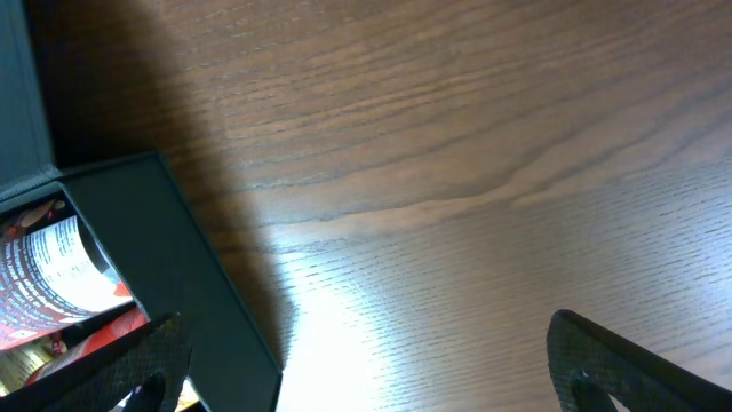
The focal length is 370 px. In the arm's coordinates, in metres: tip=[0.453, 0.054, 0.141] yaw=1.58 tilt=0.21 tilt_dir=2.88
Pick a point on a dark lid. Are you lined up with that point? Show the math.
Dark lid: at (29, 169)
Where the gripper would land: (350, 205)
Error right in the picture ≈ -0.132 m
Error up in the picture ≈ 0.035 m
Picture right, in the arm's axes = (cos(yaw), sin(yaw)) = (cos(1.58), sin(1.58)) = (-0.009, 1.000)
Picture up, in the arm's axes = (-sin(yaw), cos(yaw)) = (-1.000, -0.009)
Move = error right × picture right + error up × picture up = -0.132 × (-0.009, 1.000) + 0.035 × (-1.000, -0.009) = (-0.034, -0.132) m
New position = tip + move = (0.453, 0.054) + (-0.034, -0.132) = (0.419, -0.078) m
Length of the move = √((-0.034)² + (-0.132)²) = 0.136 m
Lined up (within 0.02 m)? 0.136 ≥ 0.02, so no
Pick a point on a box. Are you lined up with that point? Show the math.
Box: at (122, 195)
Where the gripper would land: (350, 205)
Error right in the picture ≈ -0.114 m
Error up in the picture ≈ 0.018 m
Picture right, in the arm's axes = (cos(yaw), sin(yaw)) = (cos(1.58), sin(1.58)) = (-0.009, 1.000)
Picture up, in the arm's axes = (-sin(yaw), cos(yaw)) = (-1.000, -0.009)
Move = error right × picture right + error up × picture up = -0.114 × (-0.009, 1.000) + 0.018 × (-1.000, -0.009) = (-0.017, -0.114) m
New position = tip + move = (0.453, 0.054) + (-0.017, -0.114) = (0.436, -0.060) m
Length of the move = √((-0.017)² + (-0.114)²) = 0.115 m
Lined up (within 0.02 m)? 0.115 ≥ 0.02, so no
